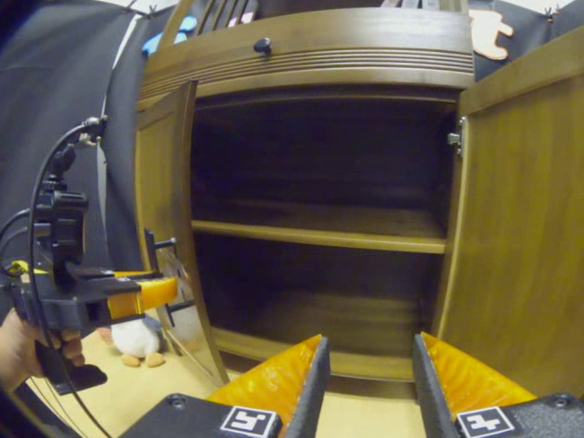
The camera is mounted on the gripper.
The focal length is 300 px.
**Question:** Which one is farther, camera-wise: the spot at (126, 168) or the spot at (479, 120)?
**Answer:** spot at (126, 168)

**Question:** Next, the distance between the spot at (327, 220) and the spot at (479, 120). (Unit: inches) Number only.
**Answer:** 12.0

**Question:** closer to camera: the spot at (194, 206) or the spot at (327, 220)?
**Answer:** spot at (327, 220)

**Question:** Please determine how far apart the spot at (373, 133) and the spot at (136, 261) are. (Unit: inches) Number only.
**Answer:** 33.8

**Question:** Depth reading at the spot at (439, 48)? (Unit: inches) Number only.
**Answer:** 10.9

